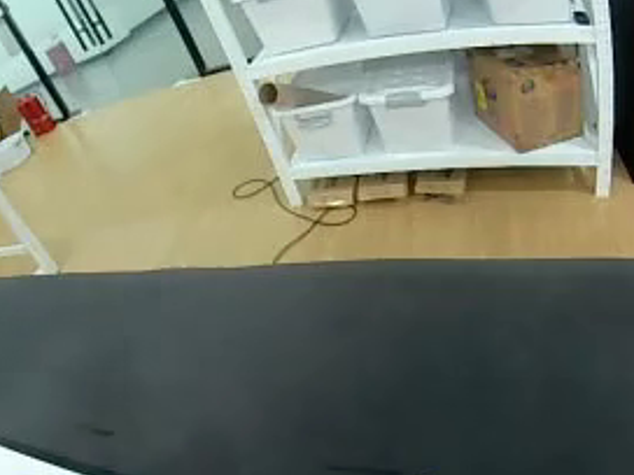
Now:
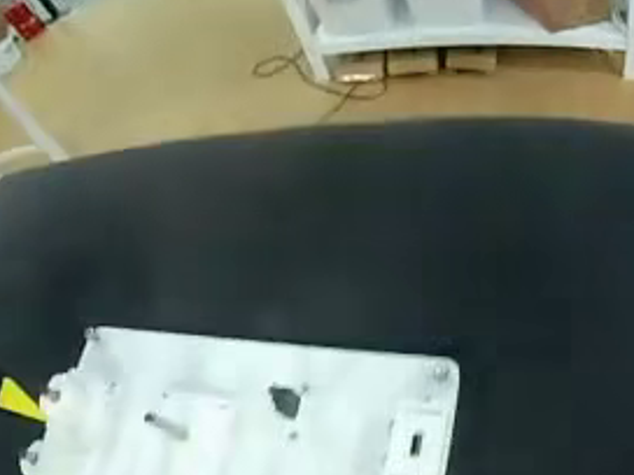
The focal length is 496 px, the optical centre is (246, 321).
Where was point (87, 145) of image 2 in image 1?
[71, 256]
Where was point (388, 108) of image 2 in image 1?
[351, 237]
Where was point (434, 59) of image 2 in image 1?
[404, 184]
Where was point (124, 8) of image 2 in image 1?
[129, 116]
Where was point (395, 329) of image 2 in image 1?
out of view
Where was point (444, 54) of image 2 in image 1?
[413, 179]
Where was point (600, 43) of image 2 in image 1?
[571, 159]
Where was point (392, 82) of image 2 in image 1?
[362, 208]
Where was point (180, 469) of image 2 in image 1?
out of view
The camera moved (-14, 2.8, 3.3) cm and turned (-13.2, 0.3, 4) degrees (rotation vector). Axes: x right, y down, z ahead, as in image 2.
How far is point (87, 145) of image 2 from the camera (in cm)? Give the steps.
In image 1: (71, 256)
Lens distortion: too large to triangulate
Depth by eye ≈ 193.0 cm
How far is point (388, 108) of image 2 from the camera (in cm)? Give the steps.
In image 1: (351, 237)
Lens distortion: too large to triangulate
Depth by eye ≈ 137.0 cm
